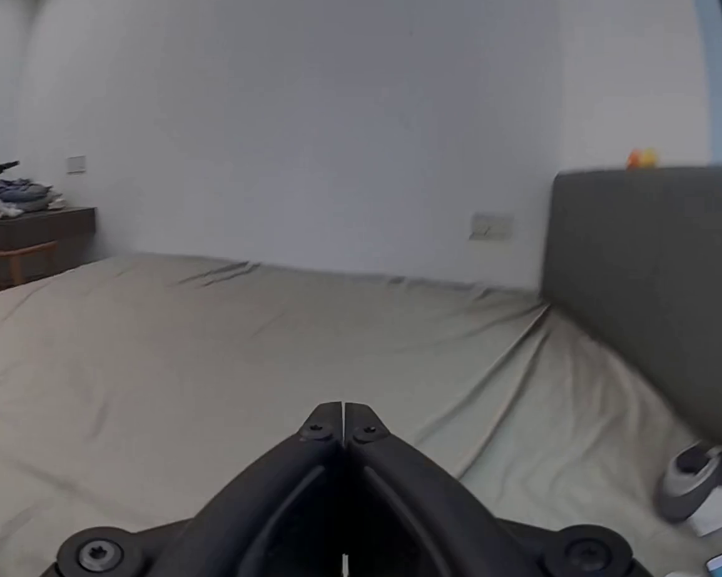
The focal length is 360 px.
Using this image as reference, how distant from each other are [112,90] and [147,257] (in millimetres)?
943

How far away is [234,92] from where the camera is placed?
1.328 meters

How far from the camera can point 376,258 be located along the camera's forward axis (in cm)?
147.4

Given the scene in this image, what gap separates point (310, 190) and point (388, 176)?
1.079ft

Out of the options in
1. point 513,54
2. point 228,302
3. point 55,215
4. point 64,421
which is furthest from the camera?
point 55,215

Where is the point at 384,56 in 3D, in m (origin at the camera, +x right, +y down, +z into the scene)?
(0.105, -0.936, 1.234)

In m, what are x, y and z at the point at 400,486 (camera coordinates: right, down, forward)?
(0.009, 0.043, 0.070)

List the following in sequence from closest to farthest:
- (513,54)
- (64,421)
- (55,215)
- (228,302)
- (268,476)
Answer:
(268,476), (64,421), (228,302), (513,54), (55,215)

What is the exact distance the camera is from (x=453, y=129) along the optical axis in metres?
1.292

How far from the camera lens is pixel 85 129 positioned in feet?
4.688

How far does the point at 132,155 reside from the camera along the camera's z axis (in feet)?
4.756

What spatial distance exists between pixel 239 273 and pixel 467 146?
1.051 metres

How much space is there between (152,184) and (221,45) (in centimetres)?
74.3

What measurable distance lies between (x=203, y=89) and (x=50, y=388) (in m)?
1.395

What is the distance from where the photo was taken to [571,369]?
75.5 cm

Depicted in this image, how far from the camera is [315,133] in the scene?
1354 mm

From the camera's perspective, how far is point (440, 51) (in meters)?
1.203

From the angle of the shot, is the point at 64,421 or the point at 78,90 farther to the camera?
the point at 78,90

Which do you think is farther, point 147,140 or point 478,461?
point 147,140

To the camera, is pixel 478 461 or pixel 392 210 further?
pixel 392 210

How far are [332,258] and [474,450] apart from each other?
1.099m

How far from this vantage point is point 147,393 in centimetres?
56.1

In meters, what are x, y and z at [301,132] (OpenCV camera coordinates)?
(-0.242, -0.642, 1.358)
